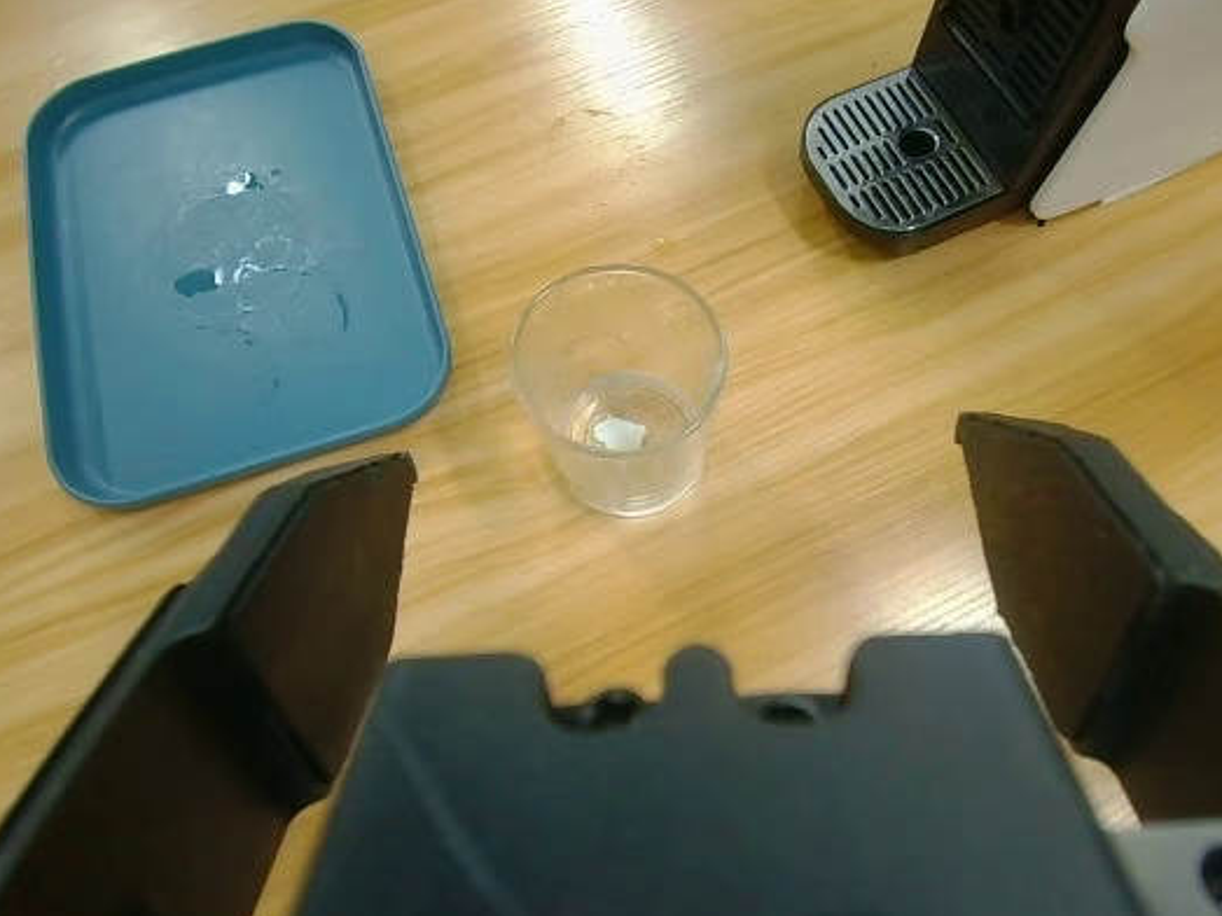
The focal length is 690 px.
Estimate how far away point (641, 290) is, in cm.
24.8
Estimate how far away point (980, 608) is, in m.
0.29
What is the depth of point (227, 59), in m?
0.35
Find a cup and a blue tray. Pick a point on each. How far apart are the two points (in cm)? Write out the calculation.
Cup: at (620, 347), depth ≈ 28.9 cm
Blue tray: at (239, 321), depth ≈ 31.8 cm
Gap in the image plane ≈ 17.8 cm
Depth gap = 31.8 - 28.9 = 2.9 cm
Distance = √(gap in the image plane² + depth gap²) = √(17.8² + 2.9²) = 18.0 cm
